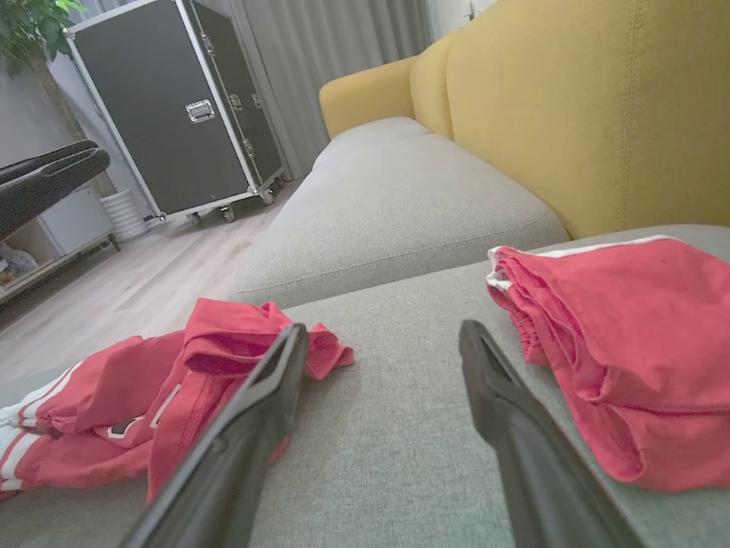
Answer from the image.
Input: What depth does the camera see the yellow backrest @ (x=652, y=100) at in m?
Output: roughly 0.42 m
Input: Taking 0.3 m as the threshold, is point (x=583, y=156) beyond it from the camera?
Output: yes
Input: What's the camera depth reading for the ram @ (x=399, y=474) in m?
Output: no ram in this image
